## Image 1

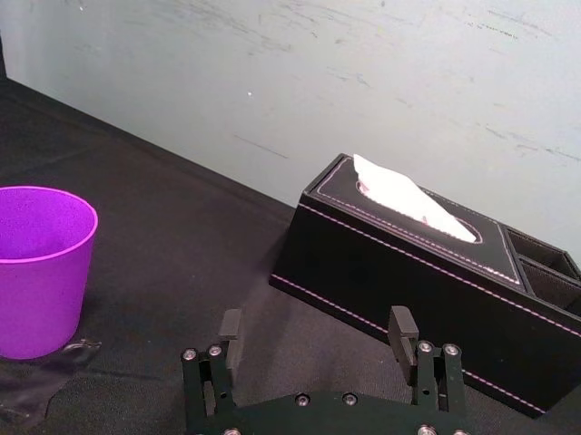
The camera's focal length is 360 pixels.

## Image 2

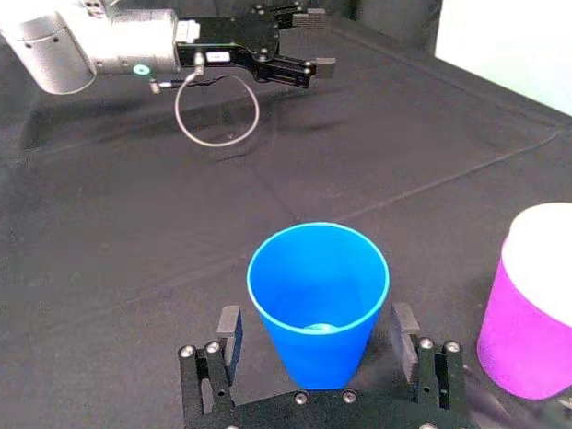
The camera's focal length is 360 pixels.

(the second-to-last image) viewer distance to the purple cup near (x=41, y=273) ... 6.3 inches
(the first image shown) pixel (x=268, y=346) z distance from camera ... 10.1 inches
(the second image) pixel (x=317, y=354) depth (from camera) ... 6.2 inches
